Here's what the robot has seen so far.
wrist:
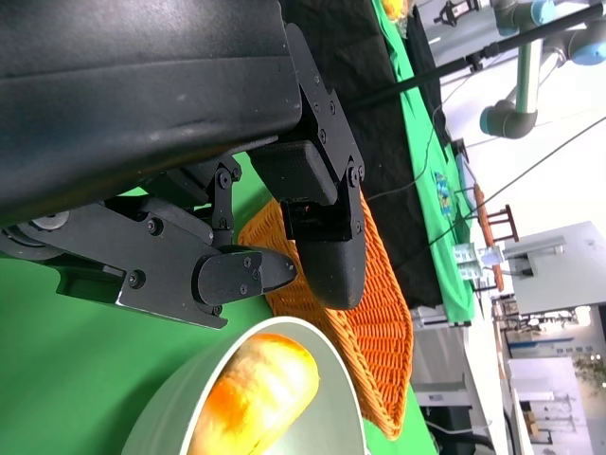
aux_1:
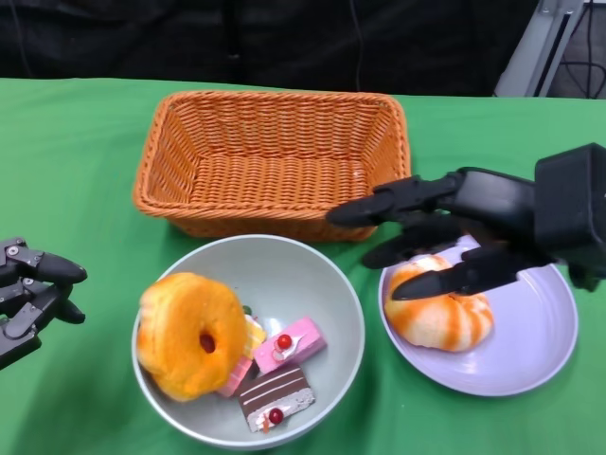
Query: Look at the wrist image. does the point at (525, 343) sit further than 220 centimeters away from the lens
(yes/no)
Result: yes
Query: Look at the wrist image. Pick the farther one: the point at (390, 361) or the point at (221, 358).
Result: point at (390, 361)
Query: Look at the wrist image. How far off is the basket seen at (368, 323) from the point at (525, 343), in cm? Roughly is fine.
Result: 510
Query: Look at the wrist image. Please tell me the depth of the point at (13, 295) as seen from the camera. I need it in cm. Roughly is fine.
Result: 20
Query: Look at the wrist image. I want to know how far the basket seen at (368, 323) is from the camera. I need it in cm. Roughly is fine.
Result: 53
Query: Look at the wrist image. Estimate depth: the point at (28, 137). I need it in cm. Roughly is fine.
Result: 5
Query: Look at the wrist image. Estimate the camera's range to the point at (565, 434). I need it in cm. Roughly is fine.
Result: 414
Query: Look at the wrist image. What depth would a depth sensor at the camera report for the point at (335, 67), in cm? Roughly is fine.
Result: 89
